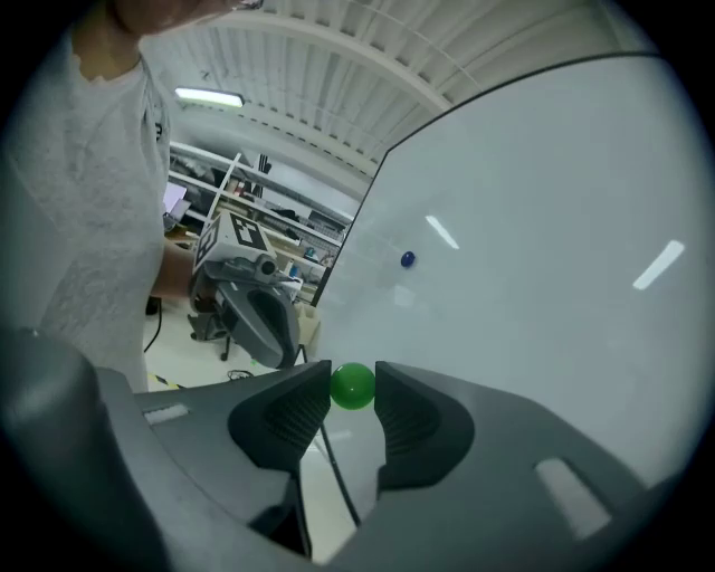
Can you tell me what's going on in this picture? A gripper holds a small green round object in front of a large whiteboard, while a person in a light-coloured shirt stands to the left with another gripper in a room with shelves.
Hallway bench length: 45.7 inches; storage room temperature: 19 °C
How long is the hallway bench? 45.7 inches
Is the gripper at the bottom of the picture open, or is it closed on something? Closed on a small object
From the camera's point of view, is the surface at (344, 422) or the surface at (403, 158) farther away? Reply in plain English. I'd go with the surface at (403, 158).
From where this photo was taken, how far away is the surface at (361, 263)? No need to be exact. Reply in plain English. The depth is 448 mm.
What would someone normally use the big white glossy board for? Writing and drawing with markers
